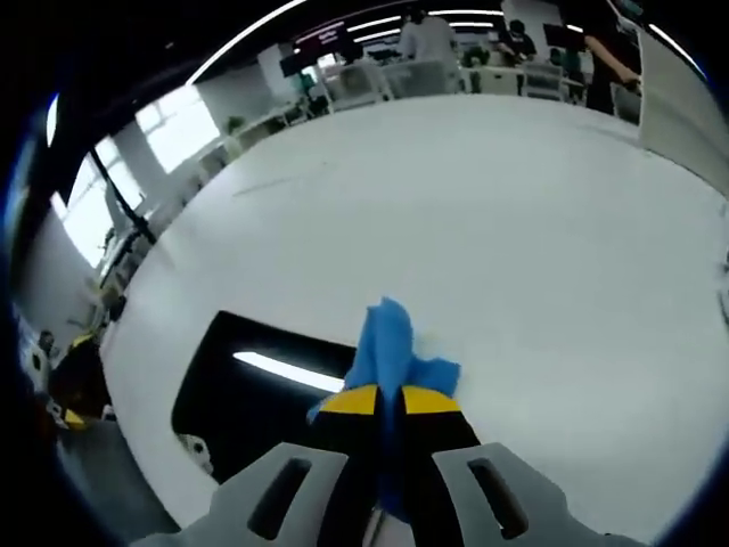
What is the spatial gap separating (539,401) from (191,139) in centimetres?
604.0

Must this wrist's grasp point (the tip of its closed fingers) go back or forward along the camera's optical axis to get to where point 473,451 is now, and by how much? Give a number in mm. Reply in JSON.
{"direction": "back", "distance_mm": 73}

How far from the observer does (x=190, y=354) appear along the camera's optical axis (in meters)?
0.21

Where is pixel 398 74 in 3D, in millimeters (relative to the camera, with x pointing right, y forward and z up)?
(140, 1134, 1329)

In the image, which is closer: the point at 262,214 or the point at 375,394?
the point at 375,394

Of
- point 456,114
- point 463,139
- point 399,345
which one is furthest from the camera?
point 456,114

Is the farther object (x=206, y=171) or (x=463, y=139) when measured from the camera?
(x=206, y=171)

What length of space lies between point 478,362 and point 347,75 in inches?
82.17

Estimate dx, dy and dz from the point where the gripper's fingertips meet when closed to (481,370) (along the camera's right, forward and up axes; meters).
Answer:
(0.057, 0.011, -0.004)

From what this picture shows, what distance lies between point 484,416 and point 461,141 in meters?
0.41

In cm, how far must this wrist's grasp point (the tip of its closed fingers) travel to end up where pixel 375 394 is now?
3.5

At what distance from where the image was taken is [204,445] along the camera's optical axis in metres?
0.14

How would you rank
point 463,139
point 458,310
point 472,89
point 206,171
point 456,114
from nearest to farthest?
1. point 458,310
2. point 463,139
3. point 456,114
4. point 472,89
5. point 206,171

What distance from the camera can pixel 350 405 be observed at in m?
0.09

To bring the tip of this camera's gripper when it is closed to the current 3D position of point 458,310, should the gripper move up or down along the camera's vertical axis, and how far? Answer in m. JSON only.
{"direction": "up", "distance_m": 0.032}

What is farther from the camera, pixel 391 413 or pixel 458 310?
pixel 458 310

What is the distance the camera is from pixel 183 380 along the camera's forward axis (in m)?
0.19

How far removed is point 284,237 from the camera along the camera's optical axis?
0.29 meters

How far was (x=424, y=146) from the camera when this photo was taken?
0.36m

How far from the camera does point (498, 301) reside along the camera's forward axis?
0.17 m

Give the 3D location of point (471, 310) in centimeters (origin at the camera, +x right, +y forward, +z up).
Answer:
(7.0, 16.7, -2.3)

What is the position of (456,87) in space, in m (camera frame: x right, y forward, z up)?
(0.620, 1.350, 1.498)

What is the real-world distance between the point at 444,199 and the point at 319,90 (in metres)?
4.29

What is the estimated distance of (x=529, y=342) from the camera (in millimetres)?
139

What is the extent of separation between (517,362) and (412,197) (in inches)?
8.34

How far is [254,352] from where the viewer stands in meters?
0.19

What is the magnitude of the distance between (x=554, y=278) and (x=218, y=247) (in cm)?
46.0
